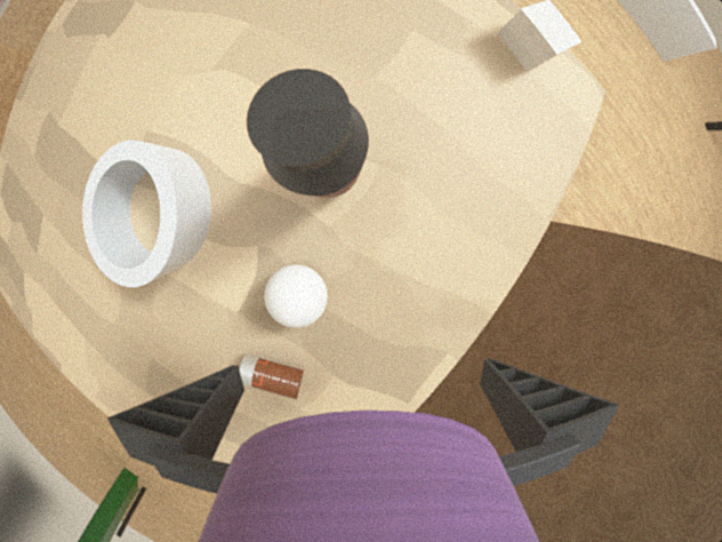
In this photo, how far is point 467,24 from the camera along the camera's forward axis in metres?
0.158

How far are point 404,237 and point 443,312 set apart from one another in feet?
0.229

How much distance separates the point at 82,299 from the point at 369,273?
317 millimetres

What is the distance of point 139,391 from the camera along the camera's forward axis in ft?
0.756

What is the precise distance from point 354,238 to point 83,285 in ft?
0.977

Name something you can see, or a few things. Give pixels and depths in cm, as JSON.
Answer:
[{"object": "ball", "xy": [296, 296], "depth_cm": 16.6}, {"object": "battery", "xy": [271, 376], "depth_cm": 20.0}, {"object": "bottle", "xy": [307, 133], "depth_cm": 6.9}, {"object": "cube", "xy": [537, 34], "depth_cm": 12.7}]

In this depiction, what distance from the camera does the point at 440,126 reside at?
182mm

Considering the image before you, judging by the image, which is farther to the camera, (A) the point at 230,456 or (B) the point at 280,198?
(A) the point at 230,456

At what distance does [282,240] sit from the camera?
0.198 metres

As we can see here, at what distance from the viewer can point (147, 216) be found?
18.7 centimetres

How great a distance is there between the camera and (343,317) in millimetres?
215

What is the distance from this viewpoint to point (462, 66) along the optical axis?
0.169 m

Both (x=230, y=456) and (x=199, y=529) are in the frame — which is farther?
(x=199, y=529)

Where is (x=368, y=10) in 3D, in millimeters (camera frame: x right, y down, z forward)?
(6, -205, 154)

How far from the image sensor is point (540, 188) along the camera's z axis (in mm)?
195

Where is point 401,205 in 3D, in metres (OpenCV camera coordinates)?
(0.029, -0.047, 0.195)

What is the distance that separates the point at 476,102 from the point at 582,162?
998 mm
